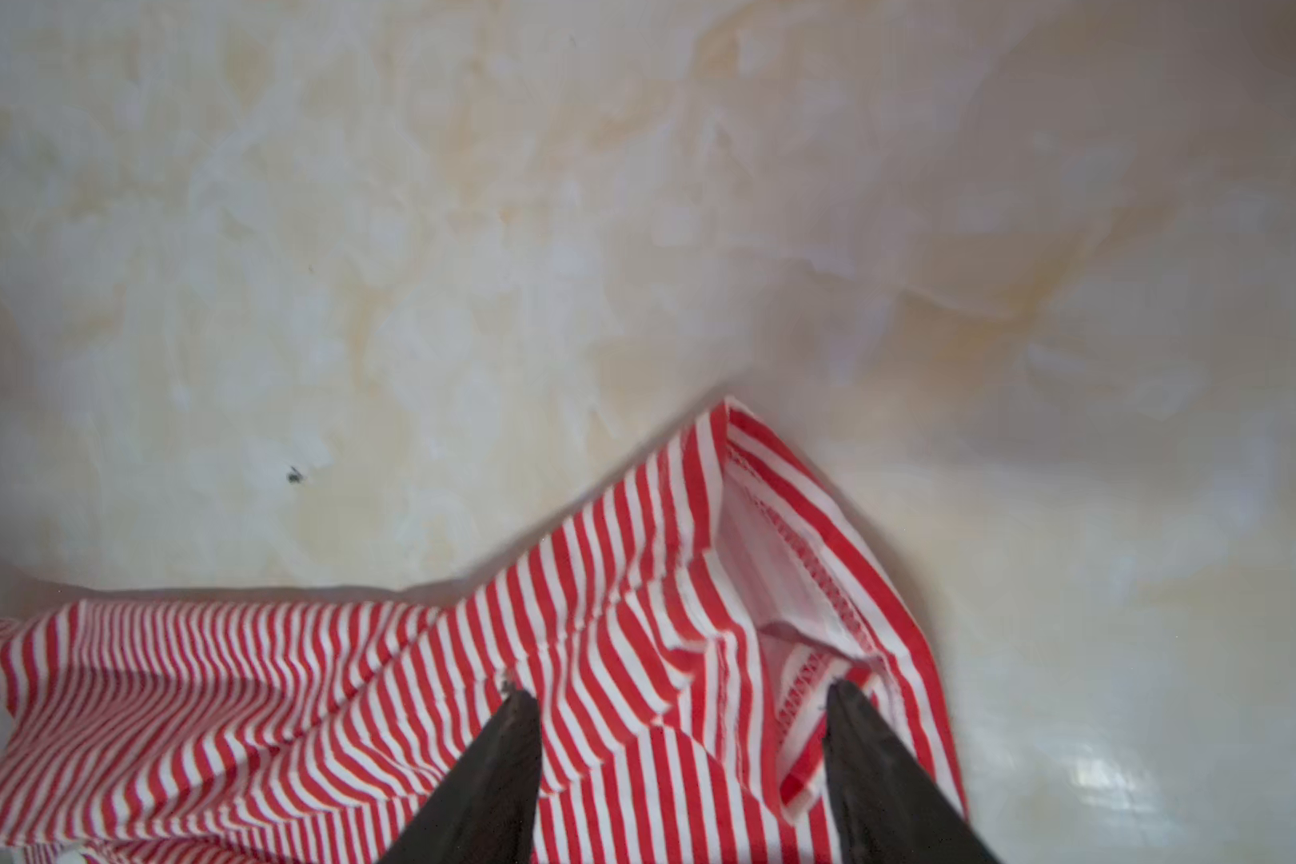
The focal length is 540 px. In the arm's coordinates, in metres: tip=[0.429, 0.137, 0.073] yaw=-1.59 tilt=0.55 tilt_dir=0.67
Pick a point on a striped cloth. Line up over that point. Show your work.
Striped cloth: pixel (230, 748)
Going straight down, the gripper lands at: (765, 600)
Gap right in the picture ≈ -0.234 m
Gap up in the picture ≈ -0.093 m
Picture right, in the arm's axes = (cos(yaw), sin(yaw)) = (cos(-1.59), sin(-1.59)) = (-0.019, -1.000)
Picture up, in the arm's axes = (-sin(yaw), cos(yaw)) = (1.000, -0.019)
Move = gap right × picture right + gap up × picture up = -0.234 × (-0.019, -1.000) + (-0.093) × (1.000, -0.019) = (-0.089, 0.236) m
Target = tip + move = (0.429, 0.137) + (-0.089, 0.236) = (0.340, 0.373) m
Distance to move = √((-0.089)² + 0.236²) = 0.252 m
Lined up already (within 0.02 m)? 0.252 ≥ 0.02, so no
